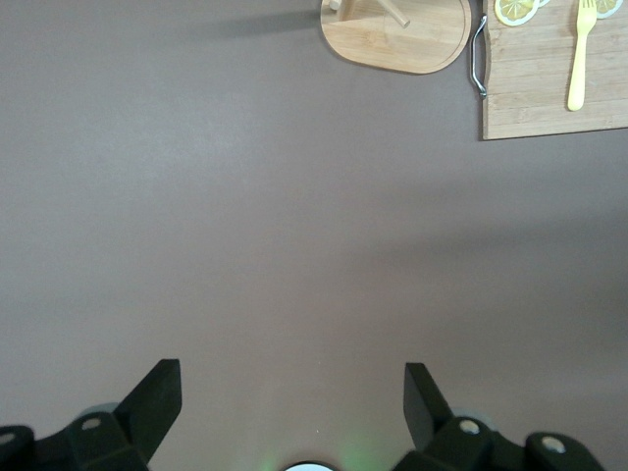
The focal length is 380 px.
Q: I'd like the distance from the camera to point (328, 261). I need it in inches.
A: 24.7 in
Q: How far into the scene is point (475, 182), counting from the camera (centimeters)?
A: 60.7 cm
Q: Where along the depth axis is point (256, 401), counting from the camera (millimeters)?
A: 677 mm
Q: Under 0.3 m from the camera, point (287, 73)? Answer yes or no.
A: No
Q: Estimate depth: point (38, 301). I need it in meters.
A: 0.630 m
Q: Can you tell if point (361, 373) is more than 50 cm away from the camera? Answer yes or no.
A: Yes
